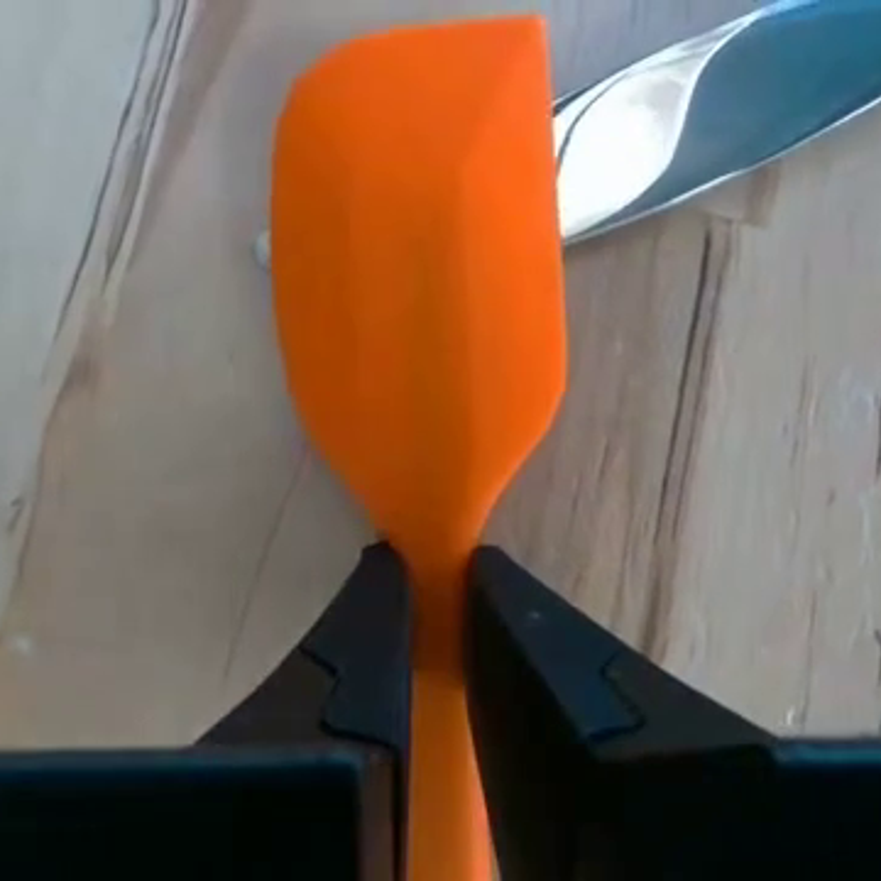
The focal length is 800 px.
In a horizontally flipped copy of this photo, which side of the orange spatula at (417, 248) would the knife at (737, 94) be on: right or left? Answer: left
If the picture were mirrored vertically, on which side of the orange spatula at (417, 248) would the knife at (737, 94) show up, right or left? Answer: right
